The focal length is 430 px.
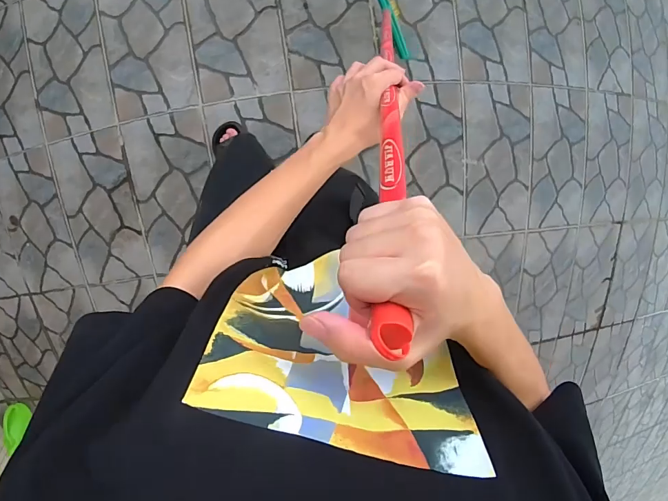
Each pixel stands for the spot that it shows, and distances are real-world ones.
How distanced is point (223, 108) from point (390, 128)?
3.446 ft

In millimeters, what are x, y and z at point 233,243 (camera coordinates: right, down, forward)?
(-95, -7, 394)

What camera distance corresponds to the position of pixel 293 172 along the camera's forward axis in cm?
43.3

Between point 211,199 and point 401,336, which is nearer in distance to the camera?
point 401,336

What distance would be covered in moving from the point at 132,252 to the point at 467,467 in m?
1.473

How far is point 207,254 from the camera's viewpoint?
38.1 cm

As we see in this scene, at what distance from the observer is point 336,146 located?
18.04 inches

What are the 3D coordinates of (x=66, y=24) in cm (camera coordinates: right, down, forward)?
(-85.7, -79.8, 107.1)

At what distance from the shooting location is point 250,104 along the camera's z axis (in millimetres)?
1332

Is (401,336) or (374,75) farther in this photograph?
(374,75)

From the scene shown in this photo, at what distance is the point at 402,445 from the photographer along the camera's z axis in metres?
0.233

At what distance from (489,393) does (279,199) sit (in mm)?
267

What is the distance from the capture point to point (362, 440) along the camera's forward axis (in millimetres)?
226

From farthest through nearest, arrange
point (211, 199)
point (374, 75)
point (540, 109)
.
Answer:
point (540, 109), point (211, 199), point (374, 75)

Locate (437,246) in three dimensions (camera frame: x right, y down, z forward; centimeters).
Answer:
(5.5, -0.2, 22.0)

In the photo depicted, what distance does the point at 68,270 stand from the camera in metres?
1.415

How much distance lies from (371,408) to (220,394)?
0.100 m

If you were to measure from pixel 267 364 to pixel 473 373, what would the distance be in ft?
0.574

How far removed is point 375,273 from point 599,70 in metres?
1.791

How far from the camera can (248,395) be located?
0.224 metres

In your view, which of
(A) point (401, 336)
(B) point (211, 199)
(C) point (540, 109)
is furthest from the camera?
(C) point (540, 109)

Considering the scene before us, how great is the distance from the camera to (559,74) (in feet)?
4.562
